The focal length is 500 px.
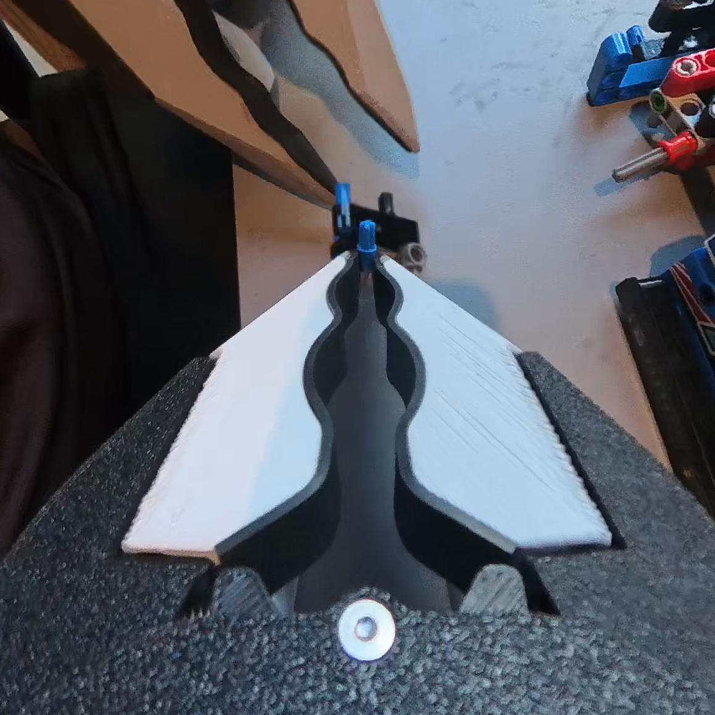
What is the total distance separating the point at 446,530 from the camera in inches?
2.81

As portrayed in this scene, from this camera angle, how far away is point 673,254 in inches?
5.83

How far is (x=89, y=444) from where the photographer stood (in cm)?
23.6

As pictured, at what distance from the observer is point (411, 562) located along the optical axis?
5.80 inches

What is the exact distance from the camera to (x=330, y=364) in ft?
0.333

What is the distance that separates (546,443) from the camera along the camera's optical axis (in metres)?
0.079

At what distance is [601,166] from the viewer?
15.7 centimetres

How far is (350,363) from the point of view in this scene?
0.160 m

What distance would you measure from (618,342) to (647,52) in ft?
0.328

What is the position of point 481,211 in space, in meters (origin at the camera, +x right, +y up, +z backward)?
(0.042, 0.050, -0.162)

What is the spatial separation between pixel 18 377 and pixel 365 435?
150mm

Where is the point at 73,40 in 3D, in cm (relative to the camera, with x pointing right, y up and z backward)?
(-8.0, 9.0, -13.5)

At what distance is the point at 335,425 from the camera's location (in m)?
0.158

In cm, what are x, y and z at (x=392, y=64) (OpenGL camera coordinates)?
(1.0, 8.2, -13.1)
